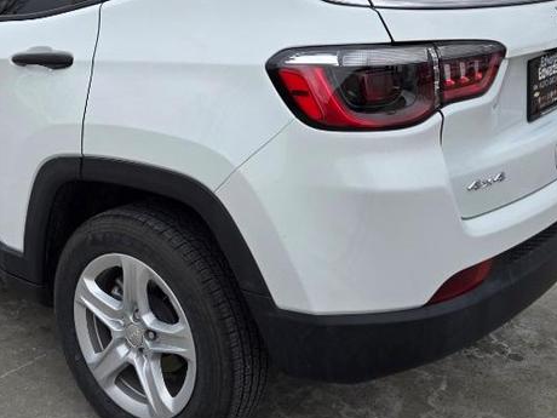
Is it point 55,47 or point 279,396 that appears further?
point 279,396

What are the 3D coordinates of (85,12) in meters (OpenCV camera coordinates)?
(-0.62, -0.63, 2.51)

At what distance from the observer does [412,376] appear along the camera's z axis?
3241 millimetres

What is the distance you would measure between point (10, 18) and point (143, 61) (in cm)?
73

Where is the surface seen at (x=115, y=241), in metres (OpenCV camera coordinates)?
(-0.50, 0.10, 2.45)

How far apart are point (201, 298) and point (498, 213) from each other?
866 millimetres

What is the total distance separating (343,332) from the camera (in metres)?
2.17

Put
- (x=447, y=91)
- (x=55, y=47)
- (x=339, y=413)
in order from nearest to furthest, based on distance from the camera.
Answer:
(x=447, y=91)
(x=55, y=47)
(x=339, y=413)

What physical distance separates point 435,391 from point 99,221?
1.45 meters

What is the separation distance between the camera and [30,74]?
258cm

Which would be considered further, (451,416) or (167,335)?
(451,416)

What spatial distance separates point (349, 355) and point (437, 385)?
1.09 m

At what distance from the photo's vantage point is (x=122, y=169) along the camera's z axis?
2.37 m

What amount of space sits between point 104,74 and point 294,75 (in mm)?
674

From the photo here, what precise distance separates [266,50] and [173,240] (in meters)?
0.63

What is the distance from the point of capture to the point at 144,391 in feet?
8.54

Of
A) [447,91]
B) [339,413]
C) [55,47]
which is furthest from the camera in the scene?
[339,413]

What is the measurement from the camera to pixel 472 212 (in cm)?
227

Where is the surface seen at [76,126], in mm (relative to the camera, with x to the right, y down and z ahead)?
(-634, -258, 2466)

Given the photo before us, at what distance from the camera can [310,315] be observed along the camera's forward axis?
2.17 meters

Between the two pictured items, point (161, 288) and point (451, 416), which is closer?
point (161, 288)

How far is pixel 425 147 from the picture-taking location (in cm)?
209

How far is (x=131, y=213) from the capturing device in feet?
8.01
